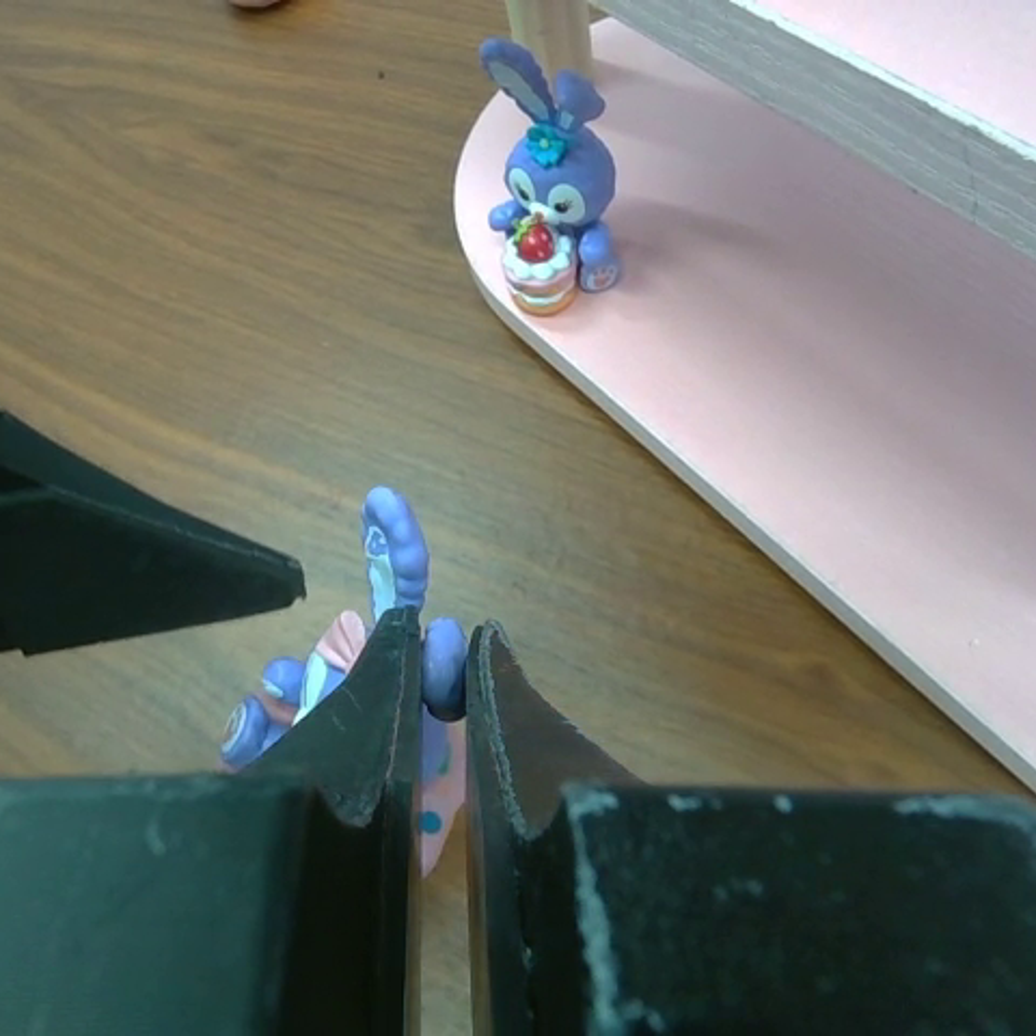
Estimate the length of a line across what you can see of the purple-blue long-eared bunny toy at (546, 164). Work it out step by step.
True size ~ 3.4 cm
Endpoints: (506, 167), (612, 160)
Size in the image = sqrt((612 - 506)**2 + (167 - 160)**2) = 106 px
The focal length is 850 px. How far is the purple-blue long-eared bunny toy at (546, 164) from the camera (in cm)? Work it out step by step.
Depth = focal length * true size / size in the image = 850 * 3.4 / 106 = 27.3 cm
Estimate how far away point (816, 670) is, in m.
0.268
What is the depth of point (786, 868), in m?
0.032
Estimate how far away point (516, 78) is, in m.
0.244
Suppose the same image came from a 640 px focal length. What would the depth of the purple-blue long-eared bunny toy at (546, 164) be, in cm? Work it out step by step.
Depth = focal length * true size / size in the image = 640 * 3.4 / 106 = 20.5 cm
